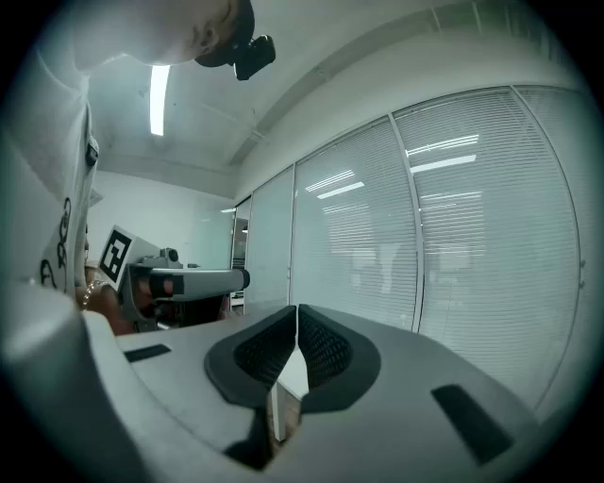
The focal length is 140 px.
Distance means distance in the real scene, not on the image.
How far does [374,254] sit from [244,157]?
3285 mm

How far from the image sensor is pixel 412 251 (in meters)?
0.703

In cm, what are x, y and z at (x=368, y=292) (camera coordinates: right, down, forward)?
(43.4, 35.5, 86.1)

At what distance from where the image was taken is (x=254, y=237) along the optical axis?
202.7 centimetres

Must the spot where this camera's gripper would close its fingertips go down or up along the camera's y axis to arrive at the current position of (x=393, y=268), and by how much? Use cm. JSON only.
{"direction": "down", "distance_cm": 12.4}

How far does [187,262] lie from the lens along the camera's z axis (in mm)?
2237

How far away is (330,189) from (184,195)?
110.34 inches

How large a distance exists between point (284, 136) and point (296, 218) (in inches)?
52.45

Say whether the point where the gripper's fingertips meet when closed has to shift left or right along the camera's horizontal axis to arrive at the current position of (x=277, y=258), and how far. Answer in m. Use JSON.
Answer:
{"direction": "left", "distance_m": 0.268}

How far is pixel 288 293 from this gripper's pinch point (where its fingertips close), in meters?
1.362

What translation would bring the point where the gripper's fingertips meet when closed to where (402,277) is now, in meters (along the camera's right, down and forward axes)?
(0.596, 0.175, 0.622)

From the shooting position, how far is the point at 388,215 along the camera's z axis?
825 millimetres

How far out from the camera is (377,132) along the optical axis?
883 millimetres

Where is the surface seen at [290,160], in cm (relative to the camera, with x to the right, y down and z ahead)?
(-15.2, -95.0, 159.5)

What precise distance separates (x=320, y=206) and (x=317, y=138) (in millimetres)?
772

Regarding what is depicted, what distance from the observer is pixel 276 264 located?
5.115ft

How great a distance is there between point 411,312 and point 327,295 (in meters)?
0.614

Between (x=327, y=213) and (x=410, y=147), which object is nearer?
(x=410, y=147)

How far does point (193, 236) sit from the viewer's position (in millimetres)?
2354

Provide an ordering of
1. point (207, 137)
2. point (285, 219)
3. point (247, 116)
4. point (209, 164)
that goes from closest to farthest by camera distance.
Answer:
1. point (285, 219)
2. point (247, 116)
3. point (207, 137)
4. point (209, 164)

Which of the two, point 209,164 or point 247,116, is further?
point 209,164

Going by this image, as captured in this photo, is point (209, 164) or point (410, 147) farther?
point (209, 164)

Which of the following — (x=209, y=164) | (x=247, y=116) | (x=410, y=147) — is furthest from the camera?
(x=209, y=164)

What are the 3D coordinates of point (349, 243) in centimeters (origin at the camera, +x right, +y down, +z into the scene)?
(33.9, 3.3, 100.2)

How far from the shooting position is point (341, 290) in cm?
100.3

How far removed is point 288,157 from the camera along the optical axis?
5.348ft

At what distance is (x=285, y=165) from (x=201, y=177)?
2.118m
